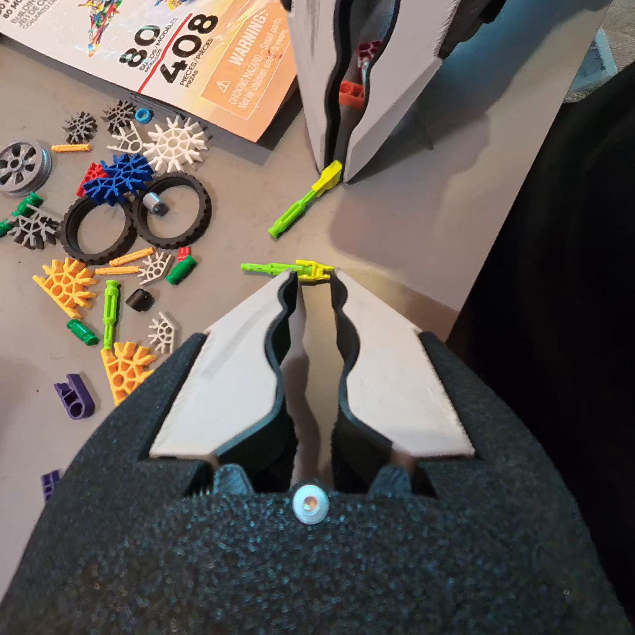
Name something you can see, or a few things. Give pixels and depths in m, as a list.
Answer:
- printed booklet [148,16]: 0.191 m
- lime rod [310,269]: 0.153 m
- grey wheel [19,166]: 0.187 m
- blue snowflake connector [120,176]: 0.170 m
- purple clip [73,400]: 0.160 m
- grey table [388,224]: 0.157 m

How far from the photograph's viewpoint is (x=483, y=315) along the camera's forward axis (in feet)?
0.519

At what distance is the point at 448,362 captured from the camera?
0.279ft

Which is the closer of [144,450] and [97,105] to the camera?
[144,450]

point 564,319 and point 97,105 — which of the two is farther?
point 97,105

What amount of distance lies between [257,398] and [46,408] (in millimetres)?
156

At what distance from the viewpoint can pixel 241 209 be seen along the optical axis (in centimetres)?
17.0

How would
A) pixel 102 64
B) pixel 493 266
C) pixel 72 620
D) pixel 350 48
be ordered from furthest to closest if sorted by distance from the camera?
1. pixel 102 64
2. pixel 493 266
3. pixel 350 48
4. pixel 72 620

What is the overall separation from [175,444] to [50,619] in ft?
0.090

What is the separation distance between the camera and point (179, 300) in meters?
0.165

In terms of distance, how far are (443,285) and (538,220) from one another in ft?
0.203

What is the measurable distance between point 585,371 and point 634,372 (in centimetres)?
1.6

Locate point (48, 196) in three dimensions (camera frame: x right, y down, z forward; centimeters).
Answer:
(-16.5, -7.4, 18.8)

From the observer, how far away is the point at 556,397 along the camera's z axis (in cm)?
14.6

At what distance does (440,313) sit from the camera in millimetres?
146

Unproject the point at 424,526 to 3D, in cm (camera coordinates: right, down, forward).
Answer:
(1.7, 3.3, 5.0)

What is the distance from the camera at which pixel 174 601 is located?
4.3 cm

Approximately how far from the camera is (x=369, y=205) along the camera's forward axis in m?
0.161
